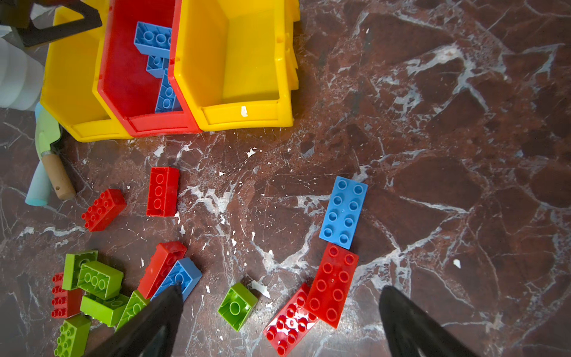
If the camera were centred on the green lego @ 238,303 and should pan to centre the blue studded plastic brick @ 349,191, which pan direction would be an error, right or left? Left.
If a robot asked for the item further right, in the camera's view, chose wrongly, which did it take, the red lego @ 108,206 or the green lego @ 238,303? The red lego.
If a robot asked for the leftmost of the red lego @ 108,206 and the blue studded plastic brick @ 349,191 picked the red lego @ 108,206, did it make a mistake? No.
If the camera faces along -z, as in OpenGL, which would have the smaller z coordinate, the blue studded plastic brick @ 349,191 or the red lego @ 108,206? The red lego.
